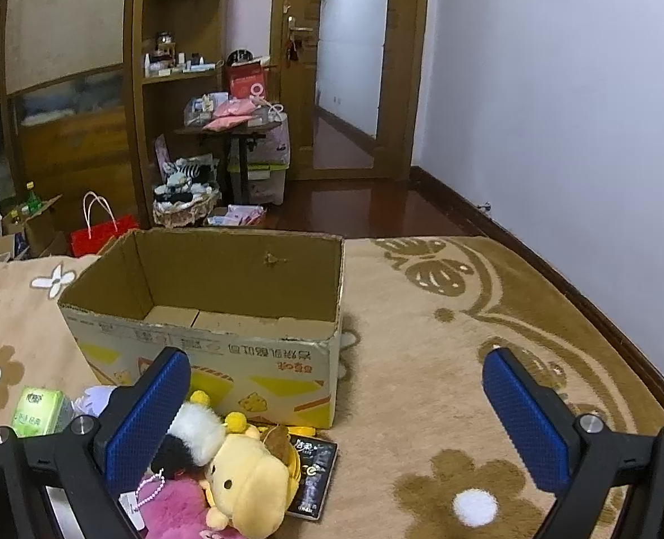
More than 10 centimeters between the camera and the yellow plush at (x=249, y=490)? Write 1 for yes and 0 for no.
Answer:
1
More than 40 centimeters between the camera and the cardboard box at (x=226, y=344)? Write 1 for yes and 0 for no.
Answer:
0
More than 60 centimeters between the camera and the surface at (x=157, y=46)? Write 1 for yes and 0 for no.
Answer:
1
More than 60 centimeters between the camera and the surface at (x=510, y=106)? Write 1 for yes and 0 for no.
Answer:
1
More than 12 centimeters between the camera and the surface at (x=427, y=516)? Write 1 for yes and 0 for no.
Answer:
1
More than 330 centimeters between the camera and the surface at (x=455, y=49)? Write 1 for yes and 0 for no.
Answer:
0
